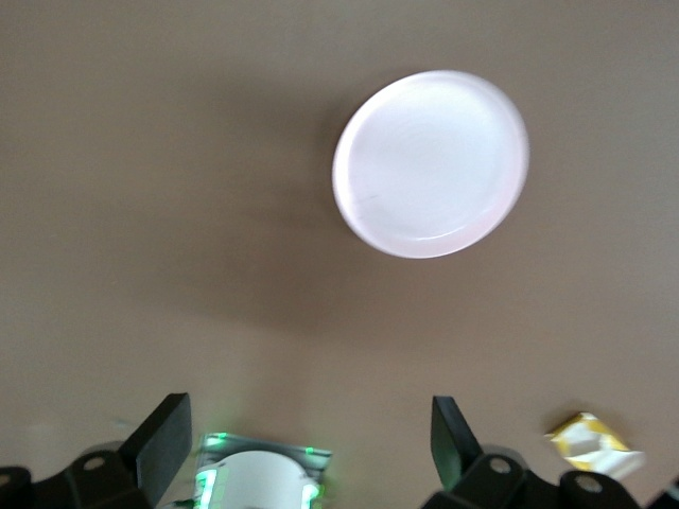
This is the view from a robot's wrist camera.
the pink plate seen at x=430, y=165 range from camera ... 411 mm
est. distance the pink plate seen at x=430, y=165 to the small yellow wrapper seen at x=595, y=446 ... 503 mm
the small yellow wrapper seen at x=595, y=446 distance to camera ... 597 mm
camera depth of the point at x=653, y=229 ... 452 mm
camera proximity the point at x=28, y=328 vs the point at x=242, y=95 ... The point at x=242, y=95
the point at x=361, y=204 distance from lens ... 428 mm
